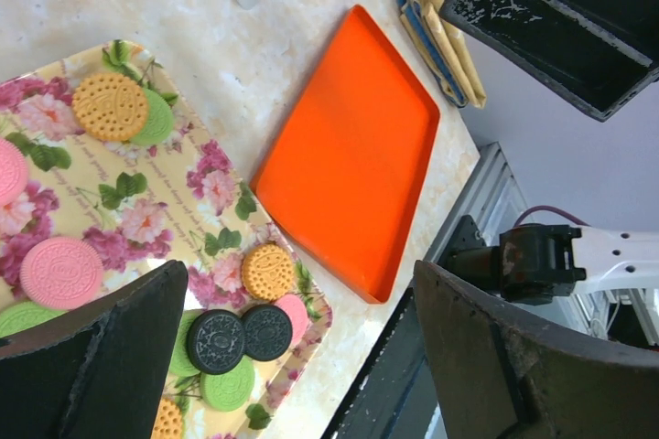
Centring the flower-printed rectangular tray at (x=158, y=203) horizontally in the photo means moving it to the right.
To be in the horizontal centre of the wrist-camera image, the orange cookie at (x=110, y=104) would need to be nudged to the right.
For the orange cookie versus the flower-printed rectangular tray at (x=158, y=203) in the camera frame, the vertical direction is up.
